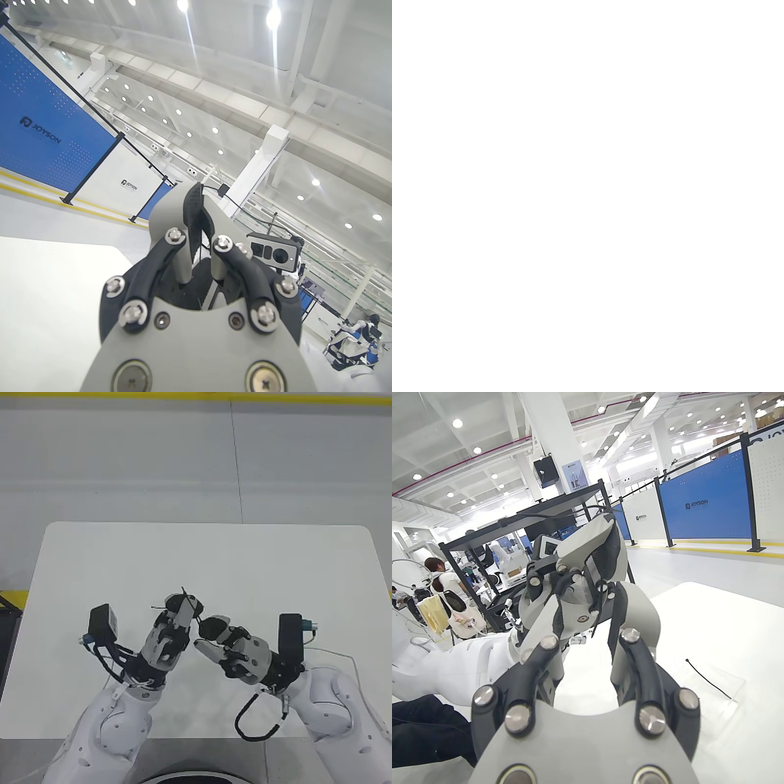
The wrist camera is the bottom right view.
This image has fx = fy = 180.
[INFO] camera range to pixel 738,607: 0.47m
[INFO] depth at pixel 728,543: 2.35m
[INFO] depth of pixel 609,477: 5.26m
[INFO] point-to-point distance pixel 724,605–pixel 438,481: 5.08m
[INFO] point-to-point distance pixel 603,455–pixel 738,607: 6.08m
[INFO] pixel 438,481 depth from viewpoint: 3.52m
[INFO] pixel 724,605 depth (from camera): 0.50m
[INFO] depth reading for pixel 603,455: 5.12m
